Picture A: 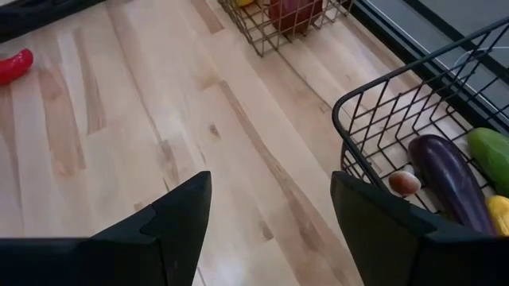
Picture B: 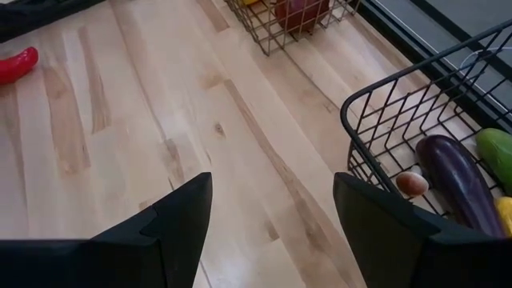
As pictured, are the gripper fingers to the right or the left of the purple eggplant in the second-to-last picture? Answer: left
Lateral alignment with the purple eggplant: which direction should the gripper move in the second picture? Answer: right
